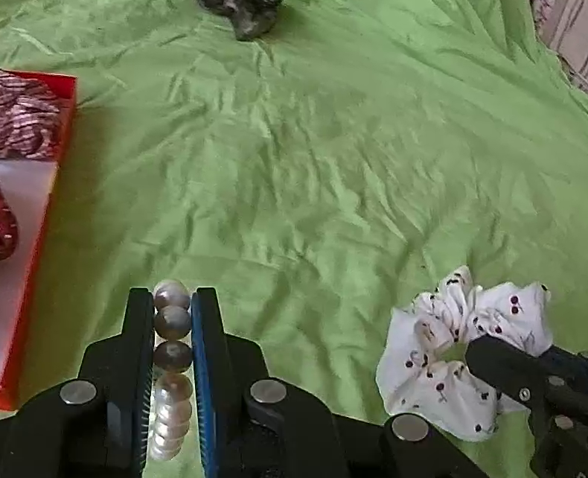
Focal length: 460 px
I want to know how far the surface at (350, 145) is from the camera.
about 16.1 inches

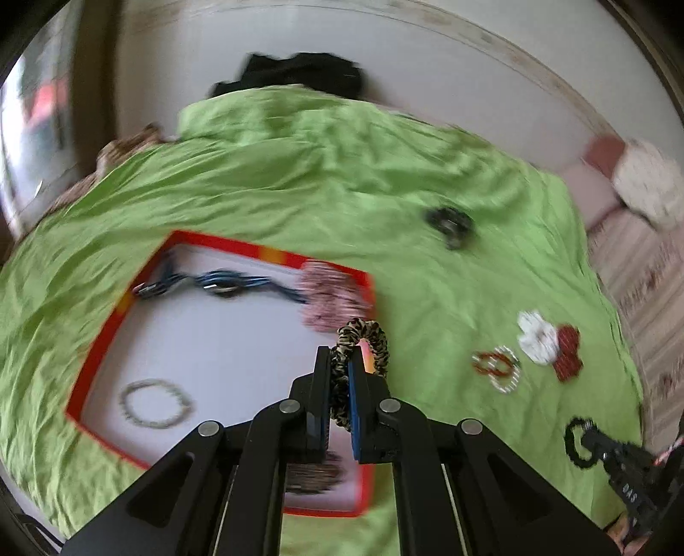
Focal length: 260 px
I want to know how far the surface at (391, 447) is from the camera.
about 2.6 inches

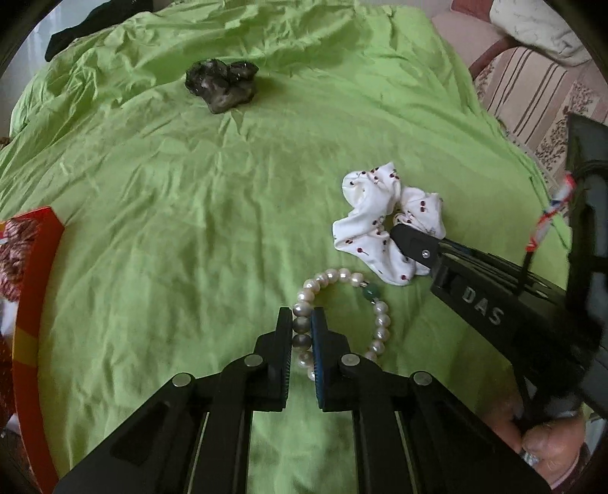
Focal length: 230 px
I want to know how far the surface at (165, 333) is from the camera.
about 4.4 inches

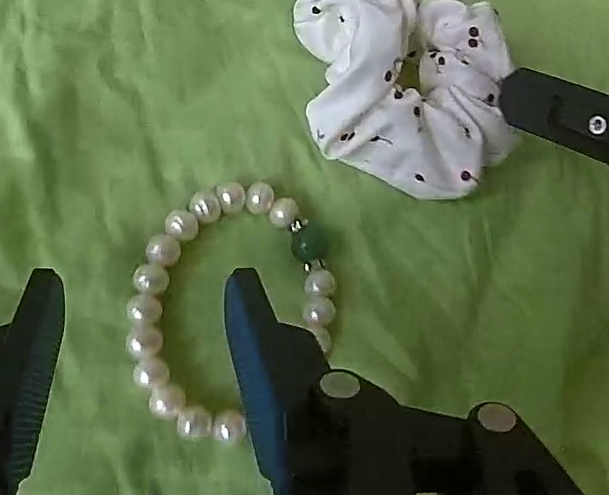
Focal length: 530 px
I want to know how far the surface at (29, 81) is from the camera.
about 6.0 inches

